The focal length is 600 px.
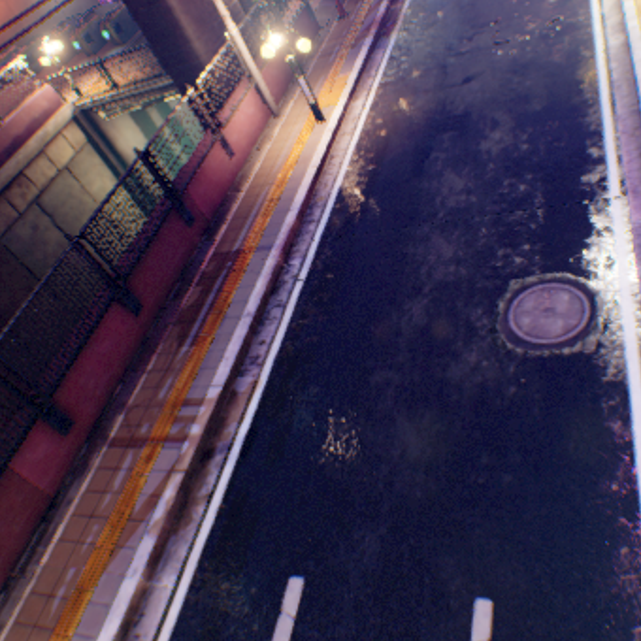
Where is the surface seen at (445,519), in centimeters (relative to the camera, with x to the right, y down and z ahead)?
(140, 215, 678)

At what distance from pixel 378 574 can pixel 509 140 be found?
785cm

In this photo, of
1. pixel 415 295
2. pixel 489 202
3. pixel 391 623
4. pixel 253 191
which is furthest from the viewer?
pixel 253 191

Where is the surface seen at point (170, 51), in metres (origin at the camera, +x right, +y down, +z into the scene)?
(-3.88, -7.09, 15.49)

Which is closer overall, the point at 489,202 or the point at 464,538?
the point at 464,538

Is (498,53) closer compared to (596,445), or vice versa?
(596,445)

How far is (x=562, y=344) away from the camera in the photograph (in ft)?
24.7

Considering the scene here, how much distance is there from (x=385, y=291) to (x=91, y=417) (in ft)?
16.4

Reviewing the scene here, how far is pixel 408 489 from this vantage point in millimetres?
7198

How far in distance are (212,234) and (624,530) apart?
9.13 meters

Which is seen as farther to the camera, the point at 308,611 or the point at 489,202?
the point at 489,202

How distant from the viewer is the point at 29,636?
7.90 metres

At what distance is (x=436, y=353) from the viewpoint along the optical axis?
27.2 feet

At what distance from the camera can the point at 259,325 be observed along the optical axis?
33.6 ft

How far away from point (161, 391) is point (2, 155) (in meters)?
14.9

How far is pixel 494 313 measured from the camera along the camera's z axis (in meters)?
8.31

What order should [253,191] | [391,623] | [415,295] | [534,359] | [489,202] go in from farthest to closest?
[253,191]
[489,202]
[415,295]
[534,359]
[391,623]

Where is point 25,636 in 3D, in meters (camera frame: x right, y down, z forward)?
(-3.53, 3.77, 7.93)

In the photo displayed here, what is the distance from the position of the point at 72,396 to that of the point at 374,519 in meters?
5.13

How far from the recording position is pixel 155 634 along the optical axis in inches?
292

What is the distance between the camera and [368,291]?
970 centimetres

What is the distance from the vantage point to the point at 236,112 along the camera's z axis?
1339 cm

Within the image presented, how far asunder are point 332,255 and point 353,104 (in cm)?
546
